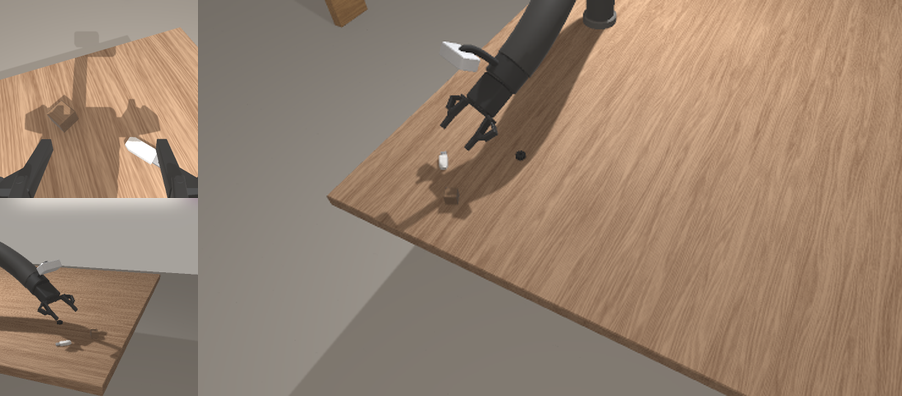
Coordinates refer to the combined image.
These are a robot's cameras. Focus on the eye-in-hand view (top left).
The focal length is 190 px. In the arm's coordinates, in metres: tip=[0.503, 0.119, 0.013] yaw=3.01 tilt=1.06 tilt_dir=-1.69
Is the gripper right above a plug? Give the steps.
Plug: pixel (142, 150)
Going straight down, the gripper lands at: (111, 169)
Gap right in the picture: about 0.035 m
Gap up in the picture: about 0.017 m
Picture right, in the arm's axes = (cos(yaw), sin(yaw)) = (cos(3.01), sin(3.01)) = (-0.991, 0.131)
Picture up, in the arm's axes = (-sin(yaw), cos(yaw)) = (-0.131, -0.991)
Move = gap right * picture right + gap up * picture up = 0.035 * (-0.991, 0.131) + 0.017 * (-0.131, -0.991) = (-0.037, -0.012) m
Target = tip + move = (0.503, 0.119) + (-0.037, -0.012) = (0.466, 0.107) m
Length of the move = sqrt((-0.037)^2 + (-0.012)^2) = 0.039 m
Lined up (within 0.02 m)? 0.039 >= 0.02, so no
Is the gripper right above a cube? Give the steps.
Cube: pixel (63, 116)
Going straight down, the gripper lands at: (111, 169)
Gap right in the picture: about -0.054 m
Gap up in the picture: about 0.053 m
Picture right, in the arm's axes = (cos(yaw), sin(yaw)) = (cos(3.01), sin(3.01)) = (-0.991, 0.131)
Picture up, in the arm's axes = (-sin(yaw), cos(yaw)) = (-0.131, -0.991)
Move = gap right * picture right + gap up * picture up = -0.054 * (-0.991, 0.131) + 0.053 * (-0.131, -0.991) = (0.047, -0.060) m
Target = tip + move = (0.503, 0.119) + (0.047, -0.060) = (0.550, 0.059) m
Length of the move = sqrt(0.047^2 + (-0.060)^2) = 0.076 m
Lined up (within 0.02 m)? 0.076 >= 0.02, so no
